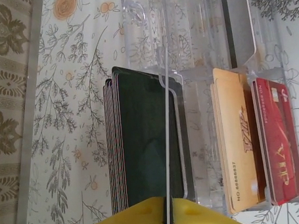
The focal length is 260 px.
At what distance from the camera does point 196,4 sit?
0.260m

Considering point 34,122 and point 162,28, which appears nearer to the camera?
point 162,28

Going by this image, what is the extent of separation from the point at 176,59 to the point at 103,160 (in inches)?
5.34

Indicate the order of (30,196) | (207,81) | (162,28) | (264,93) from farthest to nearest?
(30,196) > (162,28) > (207,81) > (264,93)

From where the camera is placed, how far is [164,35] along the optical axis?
272 millimetres

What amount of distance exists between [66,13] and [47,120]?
139 millimetres

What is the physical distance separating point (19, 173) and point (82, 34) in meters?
0.214

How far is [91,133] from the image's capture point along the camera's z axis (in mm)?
298

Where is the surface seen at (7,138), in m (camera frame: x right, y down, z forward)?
(-0.191, 0.036, 0.353)

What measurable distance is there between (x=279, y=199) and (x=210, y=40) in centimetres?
15.6

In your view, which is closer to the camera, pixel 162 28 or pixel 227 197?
pixel 227 197

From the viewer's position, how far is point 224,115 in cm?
16.6

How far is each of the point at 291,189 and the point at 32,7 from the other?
0.409 meters

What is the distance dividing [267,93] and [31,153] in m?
0.295

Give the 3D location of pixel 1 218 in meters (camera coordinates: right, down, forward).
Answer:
(-0.195, 0.141, 0.340)

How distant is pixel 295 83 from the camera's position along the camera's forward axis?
21.1cm

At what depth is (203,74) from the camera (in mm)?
248

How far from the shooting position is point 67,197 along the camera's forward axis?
0.992 feet

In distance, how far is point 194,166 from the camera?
0.241 meters

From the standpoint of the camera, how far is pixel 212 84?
6.63 inches

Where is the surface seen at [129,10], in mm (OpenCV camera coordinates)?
(-22, -116, 295)

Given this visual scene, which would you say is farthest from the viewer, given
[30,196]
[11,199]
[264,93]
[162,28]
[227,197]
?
[11,199]

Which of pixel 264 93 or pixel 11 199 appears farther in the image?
pixel 11 199
